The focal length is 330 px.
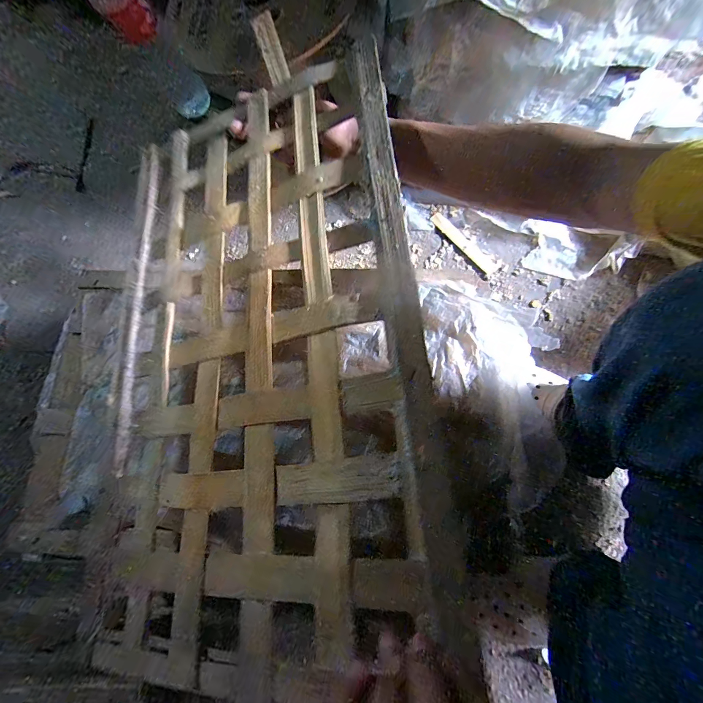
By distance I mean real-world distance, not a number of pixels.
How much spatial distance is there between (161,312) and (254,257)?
0.411ft

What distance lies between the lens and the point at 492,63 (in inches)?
16.43

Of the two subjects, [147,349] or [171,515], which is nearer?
[171,515]

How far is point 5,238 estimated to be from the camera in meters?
0.694

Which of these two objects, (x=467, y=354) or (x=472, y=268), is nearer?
(x=467, y=354)

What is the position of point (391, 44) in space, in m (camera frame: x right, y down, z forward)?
(0.051, -0.393, 0.420)

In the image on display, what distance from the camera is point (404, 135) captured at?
350 mm

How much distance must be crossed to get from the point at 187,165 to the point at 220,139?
54mm

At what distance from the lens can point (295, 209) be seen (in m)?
0.319

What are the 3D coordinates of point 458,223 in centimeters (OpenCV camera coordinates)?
(20.5, -24.5, 63.0)

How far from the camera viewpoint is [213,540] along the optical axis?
0.254 metres

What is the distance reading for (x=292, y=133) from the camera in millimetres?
344

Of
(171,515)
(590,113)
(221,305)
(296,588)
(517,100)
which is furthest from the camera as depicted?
(590,113)

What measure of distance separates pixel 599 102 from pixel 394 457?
1.912 feet

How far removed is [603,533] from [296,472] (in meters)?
0.518

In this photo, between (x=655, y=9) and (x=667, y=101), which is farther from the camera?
(x=667, y=101)

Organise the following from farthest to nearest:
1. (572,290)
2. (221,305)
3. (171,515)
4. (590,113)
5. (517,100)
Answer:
(572,290)
(590,113)
(517,100)
(221,305)
(171,515)

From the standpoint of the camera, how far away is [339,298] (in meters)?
0.276

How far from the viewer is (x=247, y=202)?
34.7 centimetres

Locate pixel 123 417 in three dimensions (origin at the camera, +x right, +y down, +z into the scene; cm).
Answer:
(-23.6, 6.8, 33.8)

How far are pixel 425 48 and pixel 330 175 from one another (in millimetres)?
265

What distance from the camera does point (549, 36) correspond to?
1.163 feet

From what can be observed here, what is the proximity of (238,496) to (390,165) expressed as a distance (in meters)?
0.310
